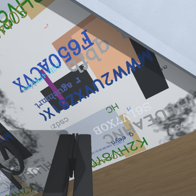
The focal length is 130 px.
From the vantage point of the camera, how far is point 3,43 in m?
0.102

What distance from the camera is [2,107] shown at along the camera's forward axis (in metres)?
0.124

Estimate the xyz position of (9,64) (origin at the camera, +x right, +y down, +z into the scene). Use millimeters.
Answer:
(-76, -29, 108)

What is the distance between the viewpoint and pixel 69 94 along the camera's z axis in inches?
4.72

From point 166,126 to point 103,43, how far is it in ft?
0.330

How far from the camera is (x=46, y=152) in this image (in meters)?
0.147

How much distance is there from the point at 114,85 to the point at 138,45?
0.120ft

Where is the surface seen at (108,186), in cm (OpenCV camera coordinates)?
(11.0, 95.9, 142.1)

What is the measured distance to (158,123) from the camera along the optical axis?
133mm

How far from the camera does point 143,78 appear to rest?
0.115m

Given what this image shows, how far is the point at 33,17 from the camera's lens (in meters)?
0.095

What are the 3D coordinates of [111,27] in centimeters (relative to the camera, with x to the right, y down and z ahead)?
(1.0, -5.3, 9.9)

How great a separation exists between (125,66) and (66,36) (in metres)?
0.053

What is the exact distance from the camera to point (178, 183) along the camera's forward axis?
139.6 cm

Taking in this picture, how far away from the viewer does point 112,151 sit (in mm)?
147
